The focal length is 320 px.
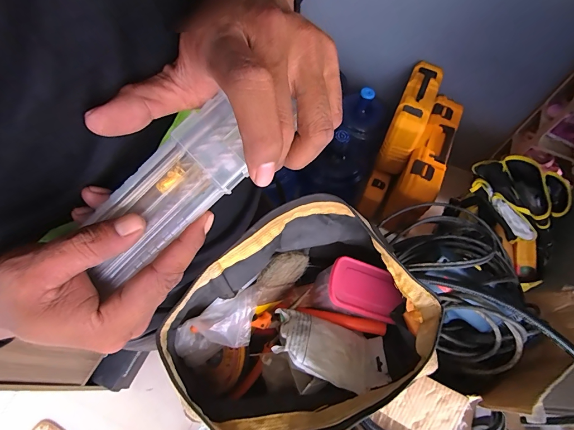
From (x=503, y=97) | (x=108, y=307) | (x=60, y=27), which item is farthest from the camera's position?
(x=503, y=97)

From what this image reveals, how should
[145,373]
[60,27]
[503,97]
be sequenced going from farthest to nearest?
[503,97]
[145,373]
[60,27]

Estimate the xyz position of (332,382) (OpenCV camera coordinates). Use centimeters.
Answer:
(5.7, 20.9, 39.3)

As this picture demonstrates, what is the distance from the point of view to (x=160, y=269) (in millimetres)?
196

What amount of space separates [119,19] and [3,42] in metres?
0.06

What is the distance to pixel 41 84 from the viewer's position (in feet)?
0.56

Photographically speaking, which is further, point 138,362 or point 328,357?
point 138,362

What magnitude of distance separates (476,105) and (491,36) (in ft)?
0.95

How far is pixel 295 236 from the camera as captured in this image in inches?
17.28

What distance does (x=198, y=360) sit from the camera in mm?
443

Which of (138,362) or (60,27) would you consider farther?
(138,362)

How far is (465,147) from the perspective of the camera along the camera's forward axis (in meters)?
1.53

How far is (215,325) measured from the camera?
391 millimetres

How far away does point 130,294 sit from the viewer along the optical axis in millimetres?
193

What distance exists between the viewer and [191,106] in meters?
0.21

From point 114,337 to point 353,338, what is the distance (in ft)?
1.16

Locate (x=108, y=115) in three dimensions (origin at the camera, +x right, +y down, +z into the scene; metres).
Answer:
(-0.099, -0.055, 0.185)

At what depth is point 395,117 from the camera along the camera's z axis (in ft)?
3.76

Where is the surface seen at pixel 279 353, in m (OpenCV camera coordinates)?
(-0.009, 0.189, 0.435)

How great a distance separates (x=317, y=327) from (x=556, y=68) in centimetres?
147.6

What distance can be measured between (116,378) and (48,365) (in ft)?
0.85

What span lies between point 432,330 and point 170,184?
34.8 centimetres

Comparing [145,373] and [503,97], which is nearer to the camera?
[145,373]
